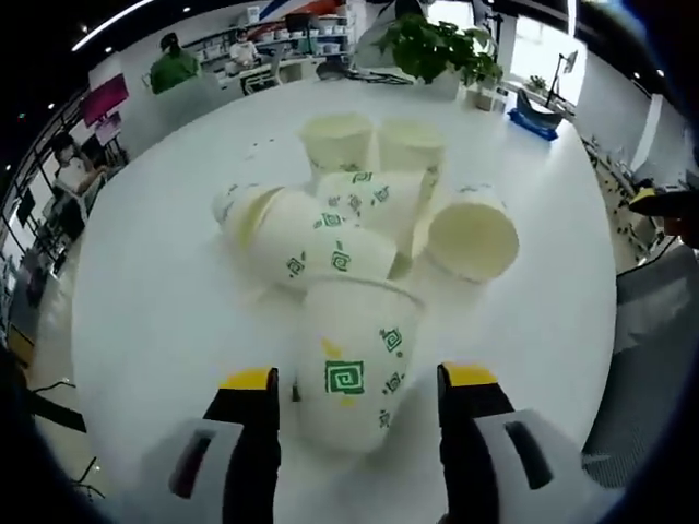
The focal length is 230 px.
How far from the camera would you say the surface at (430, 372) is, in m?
0.143 m
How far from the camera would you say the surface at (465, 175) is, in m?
0.279 m
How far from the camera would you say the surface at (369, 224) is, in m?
0.150 m
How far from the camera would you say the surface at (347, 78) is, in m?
0.715 m
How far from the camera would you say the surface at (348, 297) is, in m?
0.098 m
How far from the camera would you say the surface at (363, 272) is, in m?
0.132 m
